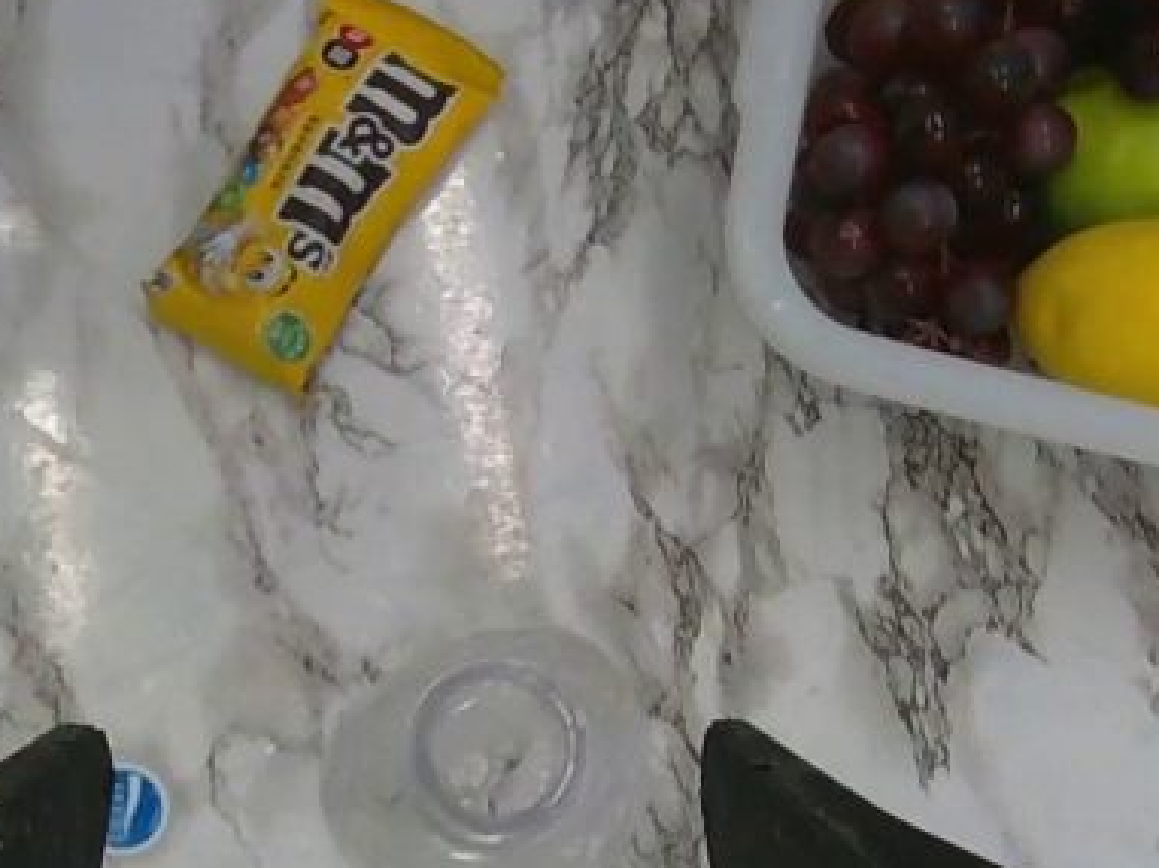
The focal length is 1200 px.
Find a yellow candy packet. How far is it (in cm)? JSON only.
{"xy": [374, 104], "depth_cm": 37.2}
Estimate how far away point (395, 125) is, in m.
0.372
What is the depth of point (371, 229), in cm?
37.5
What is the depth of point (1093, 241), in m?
0.313
